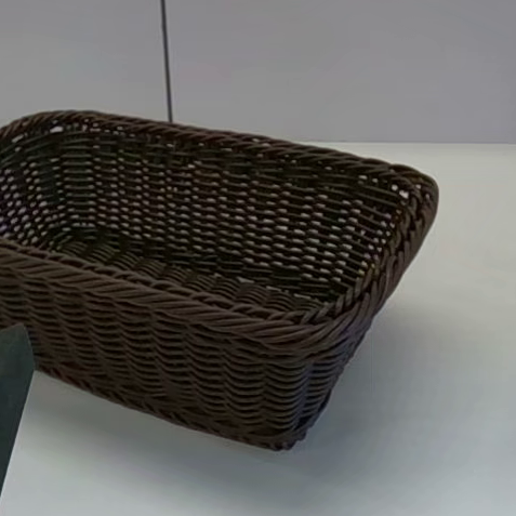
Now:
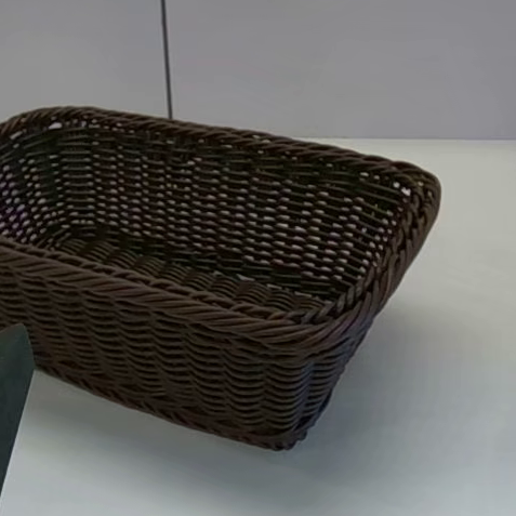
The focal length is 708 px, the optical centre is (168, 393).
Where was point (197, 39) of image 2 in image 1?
[197, 43]
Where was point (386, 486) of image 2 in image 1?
[385, 486]
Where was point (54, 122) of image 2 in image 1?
[55, 126]
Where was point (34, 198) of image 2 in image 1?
[35, 201]
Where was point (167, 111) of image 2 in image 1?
[167, 114]
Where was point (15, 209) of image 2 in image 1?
[17, 211]
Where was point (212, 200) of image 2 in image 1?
[212, 203]
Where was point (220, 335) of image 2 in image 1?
[219, 336]
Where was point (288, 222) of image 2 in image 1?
[287, 224]
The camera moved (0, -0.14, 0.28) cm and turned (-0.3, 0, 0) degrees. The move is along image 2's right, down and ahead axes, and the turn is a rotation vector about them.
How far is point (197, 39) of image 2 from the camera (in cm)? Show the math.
Match in image 1: (197, 43)
Lens distortion: too large to triangulate
Estimated depth ≈ 64.1 cm
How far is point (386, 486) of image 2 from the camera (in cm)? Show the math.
Match in image 1: (385, 486)
Lens distortion: small
Corrected for the turn = (385, 486) rotated by (0.3, 0, 0) degrees = (385, 482)
Shift in y = 482 − 486 = -4 px, too small to triangulate
Estimated depth ≈ 34.4 cm
